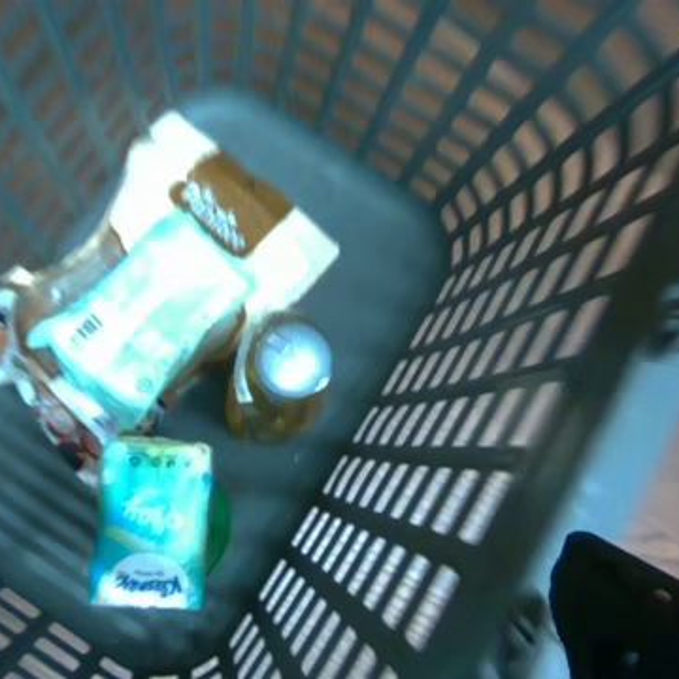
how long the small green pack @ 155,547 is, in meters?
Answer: About 0.076 m
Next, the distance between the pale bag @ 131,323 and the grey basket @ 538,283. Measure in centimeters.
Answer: About 21.7 cm
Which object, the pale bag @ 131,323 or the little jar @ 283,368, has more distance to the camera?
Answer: The pale bag
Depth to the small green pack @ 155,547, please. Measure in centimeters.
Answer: About 27.6 cm
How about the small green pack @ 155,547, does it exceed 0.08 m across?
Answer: No
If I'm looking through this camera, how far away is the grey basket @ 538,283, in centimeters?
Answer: About 27.4 cm
